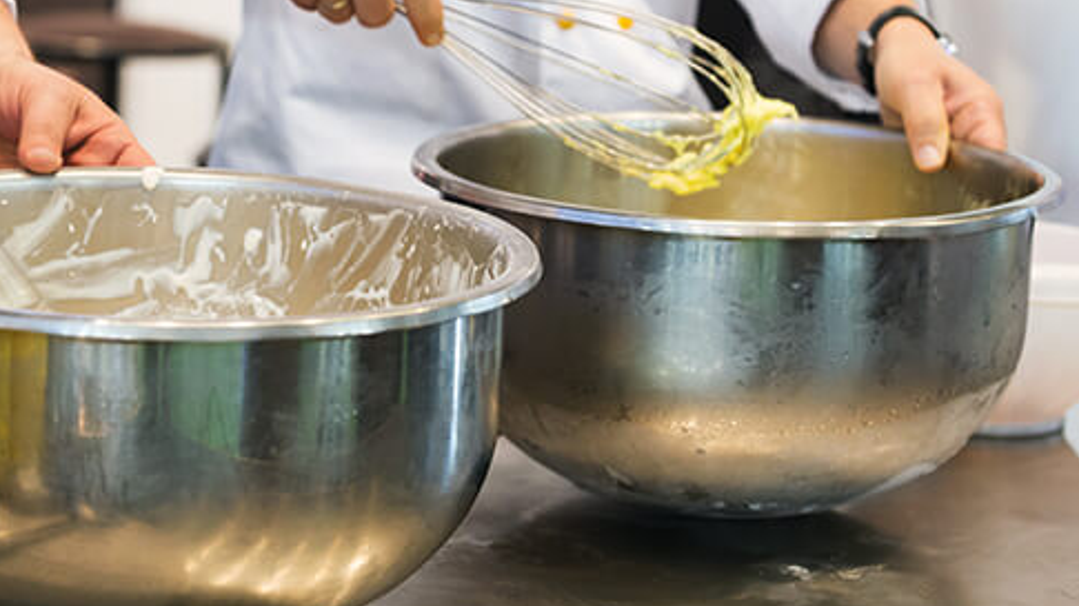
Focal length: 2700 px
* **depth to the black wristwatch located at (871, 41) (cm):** 185.4
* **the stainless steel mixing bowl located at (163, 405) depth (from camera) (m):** 1.177
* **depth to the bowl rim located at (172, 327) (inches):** 45.8
